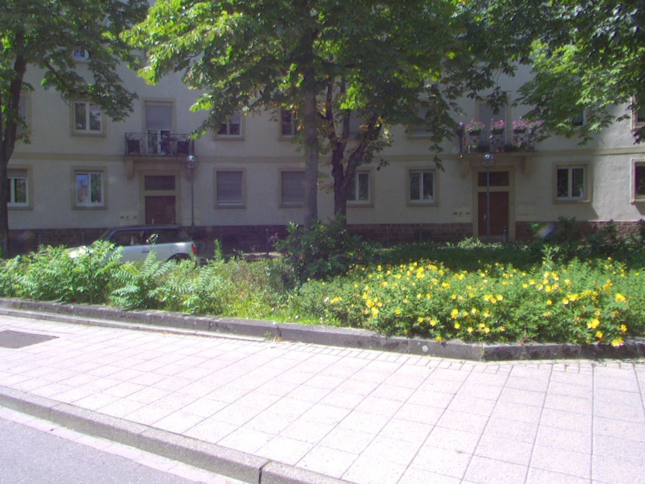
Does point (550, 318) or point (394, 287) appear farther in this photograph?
point (394, 287)

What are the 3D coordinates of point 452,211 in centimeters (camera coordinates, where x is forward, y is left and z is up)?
(2479, -591, 138)

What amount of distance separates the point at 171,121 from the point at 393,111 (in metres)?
16.0

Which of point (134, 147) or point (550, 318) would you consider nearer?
point (550, 318)

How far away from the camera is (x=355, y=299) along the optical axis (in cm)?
606

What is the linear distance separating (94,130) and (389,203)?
45.0 feet

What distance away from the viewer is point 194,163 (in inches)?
806

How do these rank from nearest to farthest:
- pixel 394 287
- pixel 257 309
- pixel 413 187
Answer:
pixel 394 287 < pixel 257 309 < pixel 413 187

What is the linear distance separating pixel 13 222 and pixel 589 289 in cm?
2111

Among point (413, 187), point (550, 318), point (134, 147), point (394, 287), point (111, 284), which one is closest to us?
point (550, 318)

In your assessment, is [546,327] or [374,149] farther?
[374,149]

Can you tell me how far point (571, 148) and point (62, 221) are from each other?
22.3 metres

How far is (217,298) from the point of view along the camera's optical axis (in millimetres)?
6929

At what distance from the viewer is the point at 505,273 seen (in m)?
7.00

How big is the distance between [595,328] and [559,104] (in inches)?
616

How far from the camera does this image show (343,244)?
26.6 feet

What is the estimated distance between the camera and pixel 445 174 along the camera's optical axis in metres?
24.8

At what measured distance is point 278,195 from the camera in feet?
79.0

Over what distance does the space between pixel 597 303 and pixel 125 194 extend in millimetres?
20332

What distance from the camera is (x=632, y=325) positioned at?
536cm

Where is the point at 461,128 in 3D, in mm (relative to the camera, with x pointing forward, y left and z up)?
(20963, -5367, 4268)

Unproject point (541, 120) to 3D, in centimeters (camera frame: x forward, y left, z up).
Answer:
(2430, -964, 523)

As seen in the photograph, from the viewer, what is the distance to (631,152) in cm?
2374
